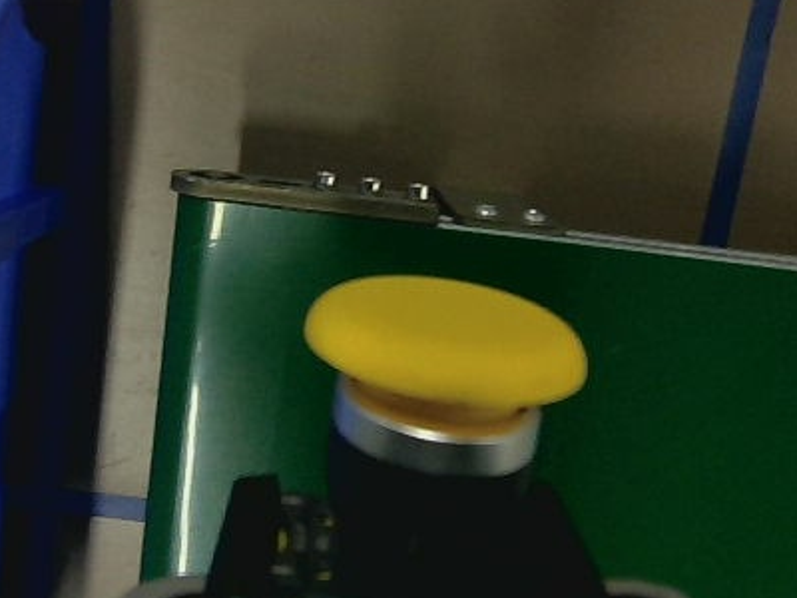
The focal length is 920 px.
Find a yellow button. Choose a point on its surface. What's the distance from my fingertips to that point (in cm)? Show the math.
Where the fingertips would meet: pixel (405, 532), depth ≈ 16.0 cm
Yellow button: pixel (423, 337), depth ≈ 13.4 cm
Ahead = object depth - fingertip depth = 13.4 - 16.0 = -2.6 cm
Right of the fingertips ≈ 0.0 cm
Down from the fingertips ≈ -3.8 cm
Distance = √(ahead² + right² + down²) = √((-2.6)² + 0.0² + (-3.8)²) = 4.6 cm
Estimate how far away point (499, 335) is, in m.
0.136
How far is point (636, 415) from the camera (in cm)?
28.3
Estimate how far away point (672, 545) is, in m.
0.290
